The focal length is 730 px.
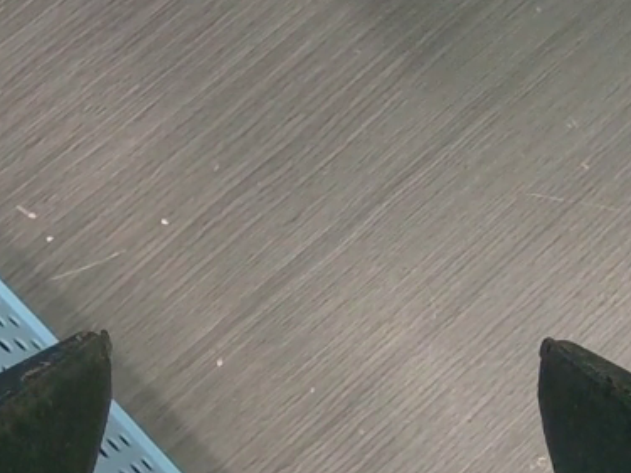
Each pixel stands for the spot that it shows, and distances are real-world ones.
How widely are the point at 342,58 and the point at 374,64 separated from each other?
1.6 centimetres

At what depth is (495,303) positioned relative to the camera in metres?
0.348

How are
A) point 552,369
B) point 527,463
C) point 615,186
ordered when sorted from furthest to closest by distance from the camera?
1. point 615,186
2. point 527,463
3. point 552,369

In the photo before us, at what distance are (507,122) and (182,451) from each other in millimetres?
225

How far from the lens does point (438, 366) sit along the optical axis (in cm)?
34.3

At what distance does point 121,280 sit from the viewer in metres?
0.350

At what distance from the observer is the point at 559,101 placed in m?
0.367

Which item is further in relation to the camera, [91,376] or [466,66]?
[466,66]

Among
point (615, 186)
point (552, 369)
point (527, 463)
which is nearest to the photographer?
point (552, 369)

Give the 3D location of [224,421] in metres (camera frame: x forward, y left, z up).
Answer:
(0.338, 0.042, -0.087)

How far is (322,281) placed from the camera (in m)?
0.350

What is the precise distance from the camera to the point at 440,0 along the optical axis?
0.376 m

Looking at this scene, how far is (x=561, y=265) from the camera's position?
1.155ft

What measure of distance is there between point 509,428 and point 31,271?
23.9 centimetres

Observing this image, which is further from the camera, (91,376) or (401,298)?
(401,298)

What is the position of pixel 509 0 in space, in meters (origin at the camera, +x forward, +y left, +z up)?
(0.377, -0.100, 0.121)

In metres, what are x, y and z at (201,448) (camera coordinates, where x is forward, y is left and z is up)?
(0.336, 0.053, -0.099)

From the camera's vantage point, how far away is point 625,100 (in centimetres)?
36.7

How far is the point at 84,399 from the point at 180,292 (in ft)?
0.706

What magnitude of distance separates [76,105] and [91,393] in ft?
0.845

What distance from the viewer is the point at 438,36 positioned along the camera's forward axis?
14.68 inches

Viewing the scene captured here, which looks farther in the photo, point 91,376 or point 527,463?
point 527,463

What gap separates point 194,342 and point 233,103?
119 mm
